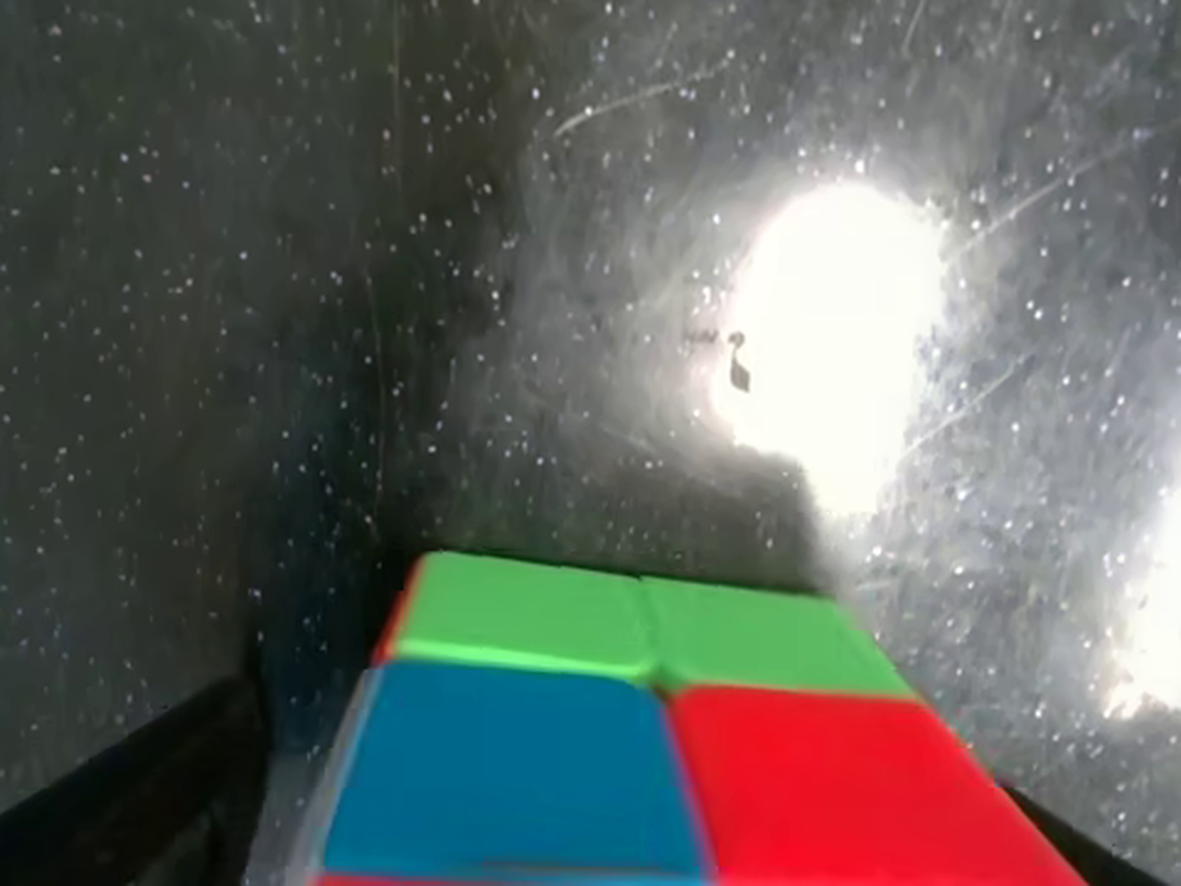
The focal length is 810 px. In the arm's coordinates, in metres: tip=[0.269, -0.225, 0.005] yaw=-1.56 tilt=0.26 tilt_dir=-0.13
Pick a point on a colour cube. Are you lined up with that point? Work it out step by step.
Colour cube: at (638, 737)
Going straight down, the gripper lands at: (559, 698)
Gap right in the image: about 0.005 m
Gap up in the image: about 0.016 m (measured in the arm's xy plane; from this camera angle, the point appears below the landing spot)
Image right, in the arm's axes = (cos(yaw), sin(yaw)) = (cos(-1.56), sin(-1.56)) = (0.011, -1.000)
Image up, in the arm's axes = (-sin(yaw), cos(yaw)) = (1.000, 0.011)
Move = gap right * image right + gap up * image up = 0.005 * (0.011, -1.000) + 0.016 * (1.000, 0.011) = (0.016, -0.005) m
Goal = tip + move = (0.269, -0.225) + (0.016, -0.005) = (0.285, -0.230) m
Distance to move = sqrt(0.016^2 + (-0.005)^2) = 0.017 m
Lined up (within 0.02 m)? 0.017 < 0.02, so yes
